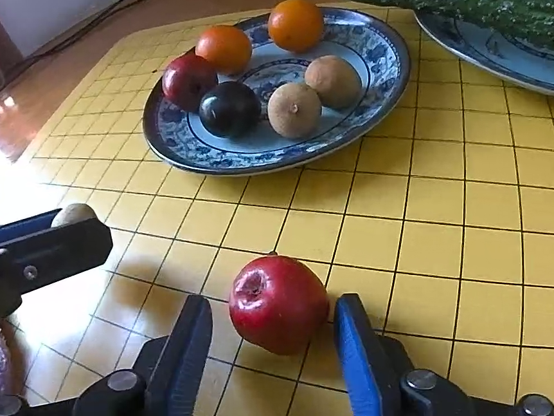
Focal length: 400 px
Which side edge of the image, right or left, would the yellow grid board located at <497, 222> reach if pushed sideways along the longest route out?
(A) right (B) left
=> B
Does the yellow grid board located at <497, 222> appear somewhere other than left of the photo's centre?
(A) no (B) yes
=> B
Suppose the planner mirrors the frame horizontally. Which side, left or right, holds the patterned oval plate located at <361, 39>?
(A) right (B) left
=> B
